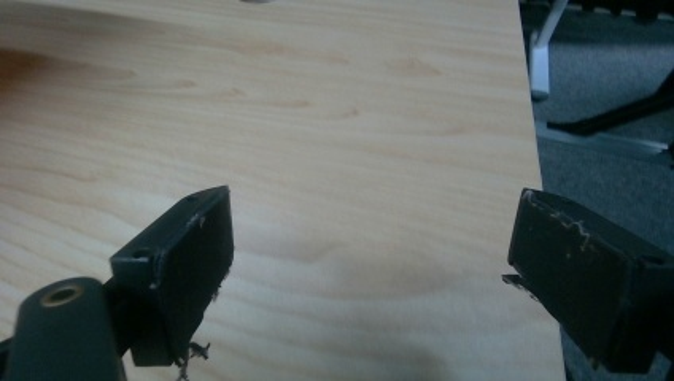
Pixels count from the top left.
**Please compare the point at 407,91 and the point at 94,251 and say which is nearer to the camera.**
The point at 94,251 sits closer.

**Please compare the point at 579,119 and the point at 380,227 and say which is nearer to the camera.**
The point at 380,227 sits closer.

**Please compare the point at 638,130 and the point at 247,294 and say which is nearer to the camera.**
The point at 247,294 sits closer.

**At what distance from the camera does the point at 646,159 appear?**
The depth is 1102 millimetres.

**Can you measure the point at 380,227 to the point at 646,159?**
Roughly 1358 millimetres in a straight line.

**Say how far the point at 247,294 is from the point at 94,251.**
~75 millimetres

